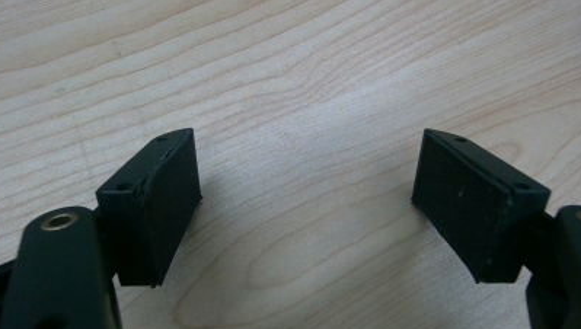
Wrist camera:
Between the spot at 117,10 and the spot at 50,189, the one closer to the camera is the spot at 50,189.
Between the spot at 31,208 and the spot at 157,5, the one closer to the camera is the spot at 31,208.
The spot at 507,139 has a depth from the camera of 13.3 centimeters.
